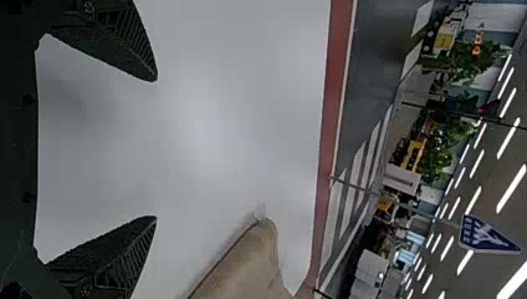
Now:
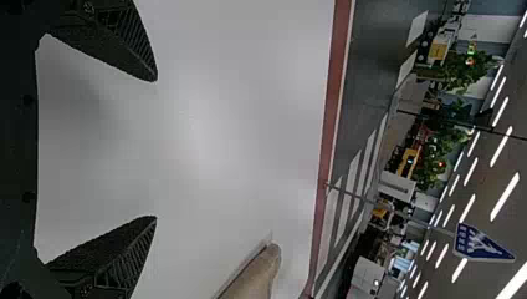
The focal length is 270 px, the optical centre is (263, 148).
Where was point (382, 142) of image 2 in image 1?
[386, 135]
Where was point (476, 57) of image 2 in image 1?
[483, 47]
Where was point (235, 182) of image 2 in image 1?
[230, 166]
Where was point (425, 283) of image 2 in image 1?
[430, 276]
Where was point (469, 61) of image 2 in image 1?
[476, 51]
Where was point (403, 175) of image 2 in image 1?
[408, 167]
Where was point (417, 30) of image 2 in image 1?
[422, 19]
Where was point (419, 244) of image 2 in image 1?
[424, 237]
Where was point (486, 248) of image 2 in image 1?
[492, 240]
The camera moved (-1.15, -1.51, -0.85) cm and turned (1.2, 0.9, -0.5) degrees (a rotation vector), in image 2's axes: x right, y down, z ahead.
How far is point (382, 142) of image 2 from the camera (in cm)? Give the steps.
Same point in image 1: (386, 135)
Lens distortion: small
Without the rotation = (386, 135) rotated by (-1.2, -0.9, 0.5) degrees = (381, 142)
Shift in x = 381 - 382 = -1 px, too small to triangulate
Estimated depth ≈ 600.7 cm
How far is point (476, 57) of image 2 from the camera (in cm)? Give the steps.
Same point in image 1: (483, 47)
Lens distortion: small
Without the rotation = (483, 47) rotated by (-1.2, -0.9, 0.5) degrees = (475, 56)
Shift in x = 475 - 476 = -1 px, too small to triangulate
Estimated depth ≈ 705.0 cm
